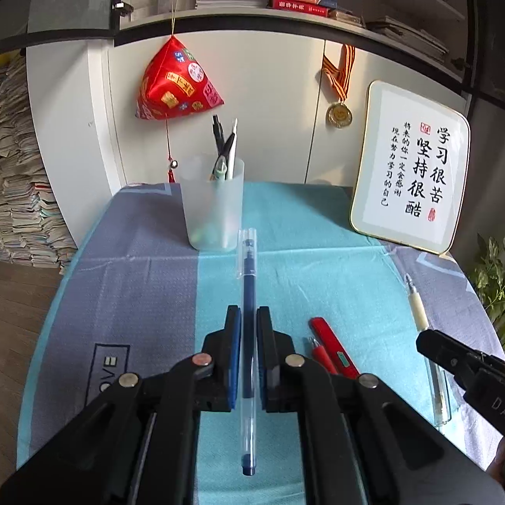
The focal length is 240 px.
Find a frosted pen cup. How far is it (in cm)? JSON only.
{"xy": [212, 204], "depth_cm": 23.9}
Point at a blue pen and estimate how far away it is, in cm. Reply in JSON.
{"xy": [246, 248], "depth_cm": 14.1}
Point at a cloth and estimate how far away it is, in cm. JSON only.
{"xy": [138, 298], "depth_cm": 22.5}
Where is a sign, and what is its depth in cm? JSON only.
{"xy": [408, 193], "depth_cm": 28.6}
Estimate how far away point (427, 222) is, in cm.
29.0
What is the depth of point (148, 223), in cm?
31.5
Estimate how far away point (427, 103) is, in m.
0.233
